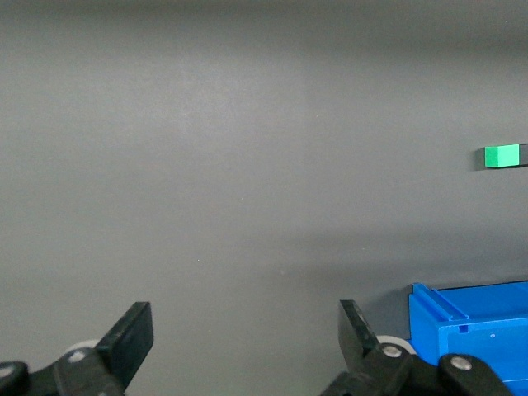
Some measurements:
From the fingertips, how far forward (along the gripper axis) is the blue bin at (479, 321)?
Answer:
Roughly 11.2 inches.
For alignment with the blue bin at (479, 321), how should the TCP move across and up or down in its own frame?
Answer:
Move the gripper 12.5 inches right and 5.4 inches down.
